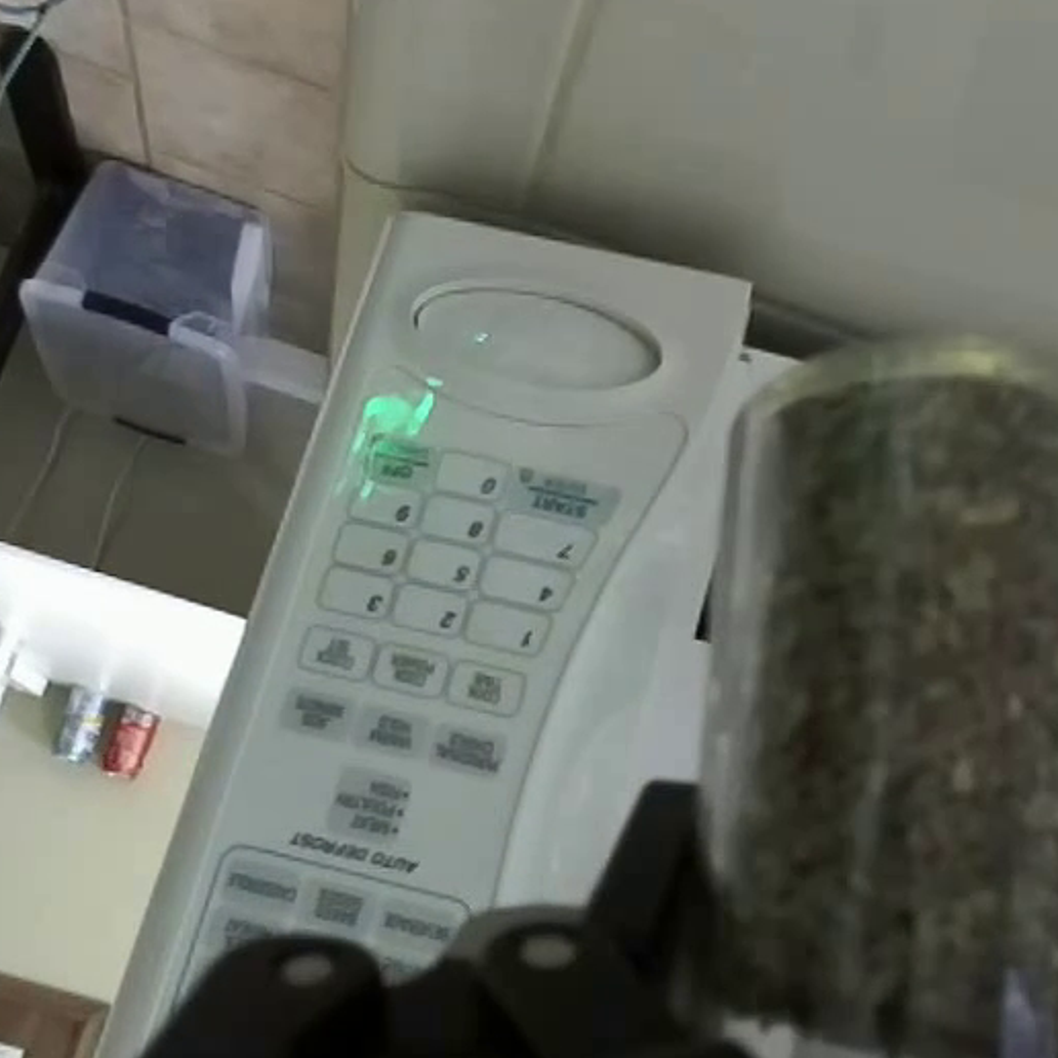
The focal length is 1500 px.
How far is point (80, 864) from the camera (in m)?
2.603
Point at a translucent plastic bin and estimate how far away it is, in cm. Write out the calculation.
Position in the image: (142, 300)
Edge pixels: (39, 269), (247, 332)
Apparent size = √((247 - 39)² + (332 - 269)²) = 217 px
True size ≈ 32.5 cm
Depth = focal length · true size / apparent size = 1500 · 32.5 / 217 = 224.7 cm
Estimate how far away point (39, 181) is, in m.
2.480
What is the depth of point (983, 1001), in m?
0.132
